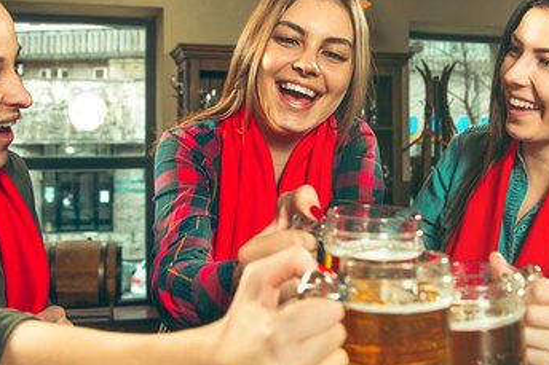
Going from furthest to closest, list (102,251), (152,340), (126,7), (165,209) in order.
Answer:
(126,7), (102,251), (165,209), (152,340)

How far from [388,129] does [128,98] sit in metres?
1.98

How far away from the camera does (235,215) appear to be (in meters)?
1.93

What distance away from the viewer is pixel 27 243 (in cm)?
165

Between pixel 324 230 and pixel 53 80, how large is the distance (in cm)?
502

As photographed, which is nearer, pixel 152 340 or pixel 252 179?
pixel 152 340

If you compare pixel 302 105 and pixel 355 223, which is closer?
pixel 355 223

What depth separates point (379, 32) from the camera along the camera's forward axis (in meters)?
5.58

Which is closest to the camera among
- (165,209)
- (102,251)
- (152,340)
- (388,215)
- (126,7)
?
(152,340)

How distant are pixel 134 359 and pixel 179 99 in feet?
13.6

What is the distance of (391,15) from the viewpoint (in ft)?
18.5

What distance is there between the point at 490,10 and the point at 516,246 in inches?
178

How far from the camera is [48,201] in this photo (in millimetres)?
5585

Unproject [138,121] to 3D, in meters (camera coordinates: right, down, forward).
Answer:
(-1.04, -0.46, 5.64)

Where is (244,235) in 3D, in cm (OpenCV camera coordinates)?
(-8, 14, 194)

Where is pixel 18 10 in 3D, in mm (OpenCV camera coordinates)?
(-1765, -1188, 5084)

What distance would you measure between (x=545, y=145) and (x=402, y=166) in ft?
12.2

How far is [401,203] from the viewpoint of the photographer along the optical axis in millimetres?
5540

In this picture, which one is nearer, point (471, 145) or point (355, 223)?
point (355, 223)

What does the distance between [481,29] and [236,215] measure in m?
4.66

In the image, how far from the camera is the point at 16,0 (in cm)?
483

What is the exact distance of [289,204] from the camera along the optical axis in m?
1.33

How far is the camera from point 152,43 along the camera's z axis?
5564mm
